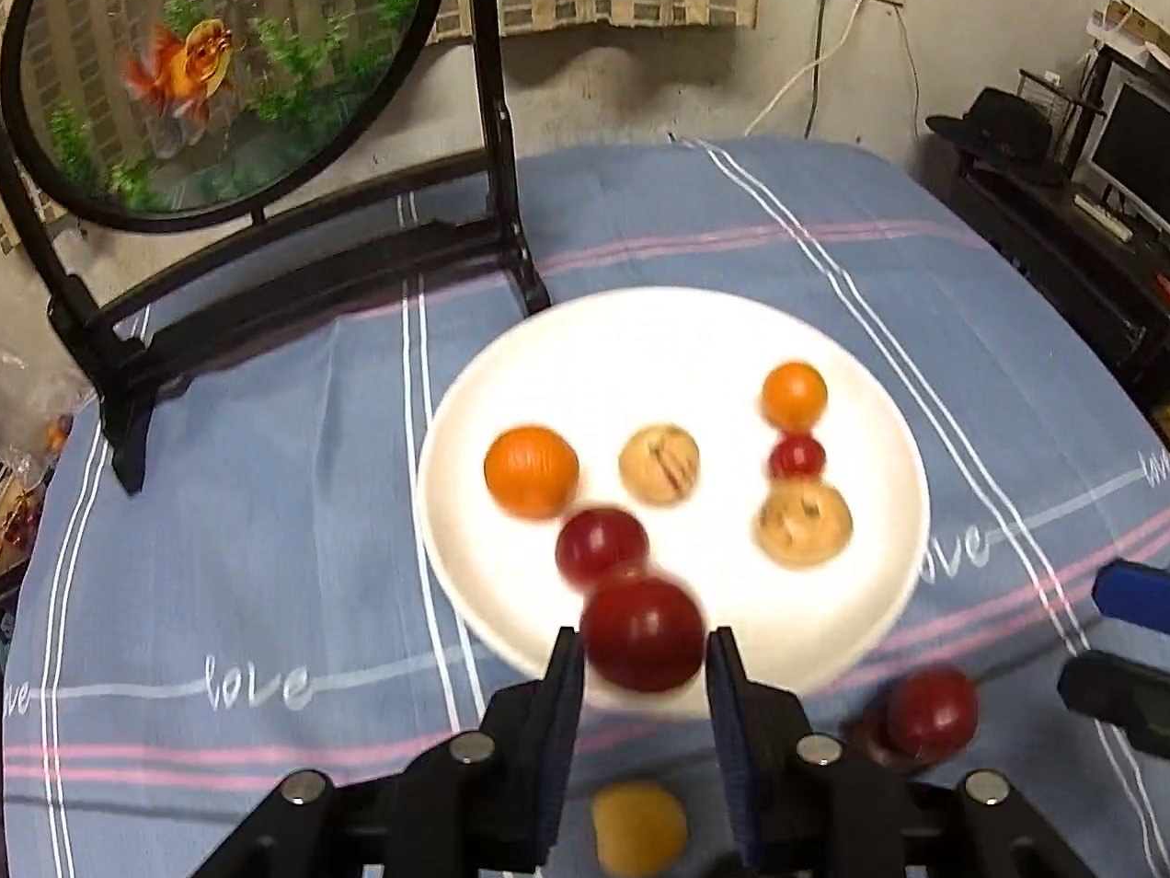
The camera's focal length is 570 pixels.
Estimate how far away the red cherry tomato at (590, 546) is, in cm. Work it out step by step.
Physical span ~ 3.9 cm
Edge pixels: (556, 564), (639, 521)
Span in the image = sqrt((639 - 556)**2 + (564 - 521)**2) = 93 px
Distance from the camera = focal length * physical span / span in the image = 570 * 3.9 / 93 = 23.9 cm
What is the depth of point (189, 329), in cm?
30.7
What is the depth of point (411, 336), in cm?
36.3
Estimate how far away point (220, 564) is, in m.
0.257
